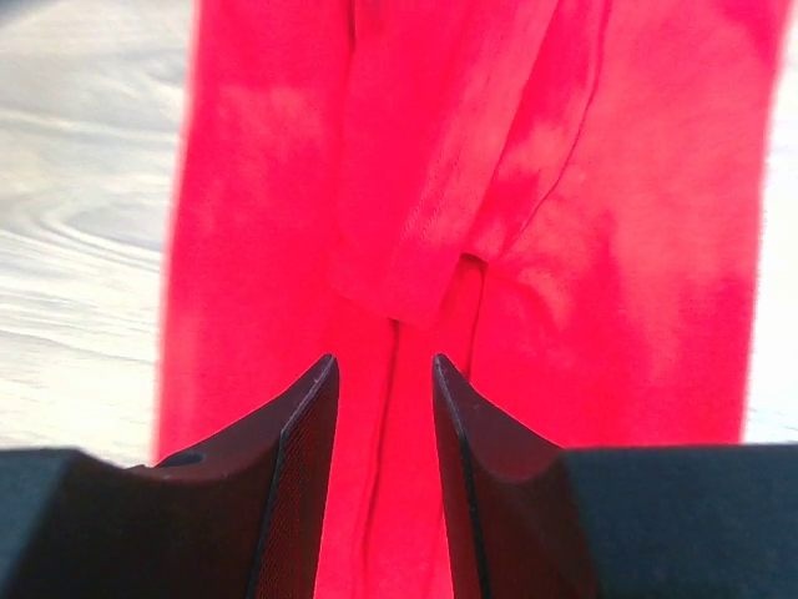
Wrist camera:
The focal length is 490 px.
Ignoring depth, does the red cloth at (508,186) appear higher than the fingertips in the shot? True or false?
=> true
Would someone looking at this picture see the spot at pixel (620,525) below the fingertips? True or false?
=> true
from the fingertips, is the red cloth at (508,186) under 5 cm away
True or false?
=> false
